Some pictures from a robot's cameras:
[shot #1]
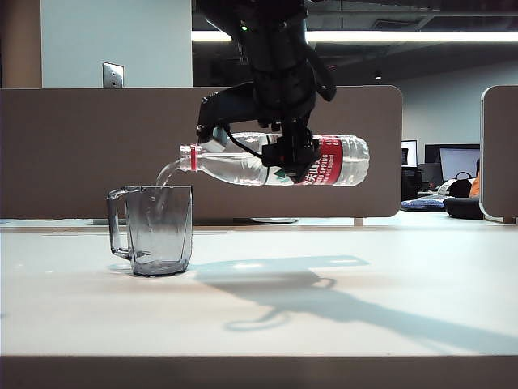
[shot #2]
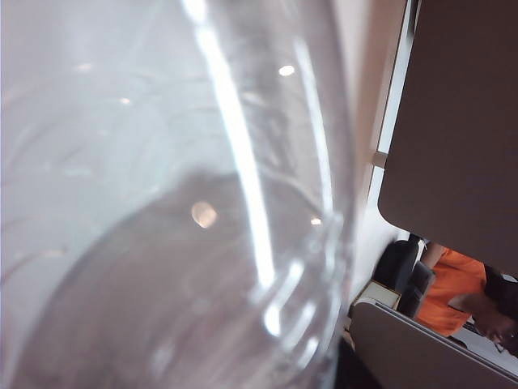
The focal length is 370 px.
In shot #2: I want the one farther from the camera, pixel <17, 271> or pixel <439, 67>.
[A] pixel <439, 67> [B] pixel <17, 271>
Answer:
[A] pixel <439, 67>
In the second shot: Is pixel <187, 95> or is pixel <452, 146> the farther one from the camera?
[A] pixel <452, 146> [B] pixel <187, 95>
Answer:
[A] pixel <452, 146>
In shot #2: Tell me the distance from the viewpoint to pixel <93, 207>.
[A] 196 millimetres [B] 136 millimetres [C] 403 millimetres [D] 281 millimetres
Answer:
[A] 196 millimetres
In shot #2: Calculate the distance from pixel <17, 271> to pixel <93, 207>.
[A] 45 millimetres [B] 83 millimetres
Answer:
[A] 45 millimetres
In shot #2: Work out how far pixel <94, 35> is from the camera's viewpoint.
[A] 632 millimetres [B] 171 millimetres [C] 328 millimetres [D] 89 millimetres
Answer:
[B] 171 millimetres
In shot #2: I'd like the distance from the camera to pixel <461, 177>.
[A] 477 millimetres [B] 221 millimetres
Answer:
[A] 477 millimetres
